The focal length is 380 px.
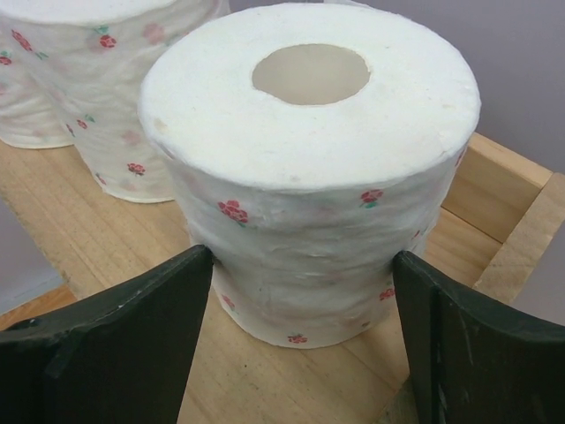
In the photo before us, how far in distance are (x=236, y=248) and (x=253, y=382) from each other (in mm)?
83

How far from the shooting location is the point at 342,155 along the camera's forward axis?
0.098m

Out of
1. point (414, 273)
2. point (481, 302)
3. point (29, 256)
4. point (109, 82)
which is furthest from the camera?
point (29, 256)

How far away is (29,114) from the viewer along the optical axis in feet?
0.847

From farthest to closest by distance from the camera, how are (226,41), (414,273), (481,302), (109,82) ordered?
1. (109,82)
2. (226,41)
3. (414,273)
4. (481,302)

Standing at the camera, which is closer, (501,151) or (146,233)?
(501,151)

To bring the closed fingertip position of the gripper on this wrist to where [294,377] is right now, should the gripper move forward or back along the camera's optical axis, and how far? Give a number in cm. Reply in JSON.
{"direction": "forward", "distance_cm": 2.3}

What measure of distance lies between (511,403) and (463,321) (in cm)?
1.9

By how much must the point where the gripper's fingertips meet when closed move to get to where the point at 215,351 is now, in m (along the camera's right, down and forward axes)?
(-0.039, 0.049, 0.033)

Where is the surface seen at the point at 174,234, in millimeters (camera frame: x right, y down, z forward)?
(-62, 13, 227)

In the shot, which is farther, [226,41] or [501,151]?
[501,151]

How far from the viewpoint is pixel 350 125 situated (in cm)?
10.5

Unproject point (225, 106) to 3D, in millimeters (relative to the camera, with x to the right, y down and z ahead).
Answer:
(-17, -31, 114)

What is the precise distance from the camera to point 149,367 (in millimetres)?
101

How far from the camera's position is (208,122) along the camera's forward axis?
0.109 meters

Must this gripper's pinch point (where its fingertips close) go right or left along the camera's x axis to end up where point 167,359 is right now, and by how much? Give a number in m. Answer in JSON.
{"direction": "left", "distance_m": 0.040}

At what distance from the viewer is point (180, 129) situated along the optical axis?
10.8 cm

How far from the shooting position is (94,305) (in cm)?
9.1

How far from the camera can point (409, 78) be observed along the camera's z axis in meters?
0.117

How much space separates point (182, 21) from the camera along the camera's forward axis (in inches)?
6.77

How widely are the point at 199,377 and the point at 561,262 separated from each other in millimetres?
257

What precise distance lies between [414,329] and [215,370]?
0.103 m

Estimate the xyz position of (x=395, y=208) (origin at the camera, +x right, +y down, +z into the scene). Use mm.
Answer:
(31, -1, 103)

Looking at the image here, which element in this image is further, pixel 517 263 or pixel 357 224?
pixel 517 263

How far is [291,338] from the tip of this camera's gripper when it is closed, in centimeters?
4.2

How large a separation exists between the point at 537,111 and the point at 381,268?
195 millimetres

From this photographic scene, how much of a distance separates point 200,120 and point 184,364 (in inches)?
3.01
